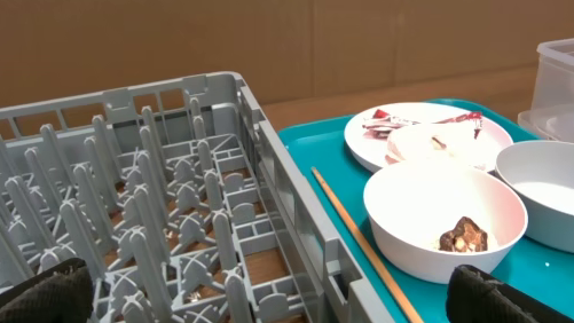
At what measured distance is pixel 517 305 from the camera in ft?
0.24

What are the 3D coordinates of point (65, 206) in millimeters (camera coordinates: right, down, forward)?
(-154, 31, 253)

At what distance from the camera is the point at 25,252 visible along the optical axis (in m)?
0.33

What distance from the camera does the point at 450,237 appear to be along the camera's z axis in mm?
300

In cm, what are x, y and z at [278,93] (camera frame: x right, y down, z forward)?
(-1.4, -11.4, 61.6)

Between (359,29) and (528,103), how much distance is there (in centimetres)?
27.4

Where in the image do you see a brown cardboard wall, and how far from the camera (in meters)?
(246, 9), 0.534 meters

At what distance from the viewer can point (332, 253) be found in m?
0.20

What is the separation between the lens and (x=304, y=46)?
581 mm

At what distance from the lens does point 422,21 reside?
0.60m

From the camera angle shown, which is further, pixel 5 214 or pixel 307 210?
pixel 5 214

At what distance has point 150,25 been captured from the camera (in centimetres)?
51.9

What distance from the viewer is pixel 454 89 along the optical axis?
2.034 feet

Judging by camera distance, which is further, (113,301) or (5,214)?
(5,214)

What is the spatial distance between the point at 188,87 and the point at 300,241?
0.932ft

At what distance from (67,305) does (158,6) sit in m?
0.51

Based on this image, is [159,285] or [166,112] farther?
[166,112]

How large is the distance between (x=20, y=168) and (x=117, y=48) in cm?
21.1
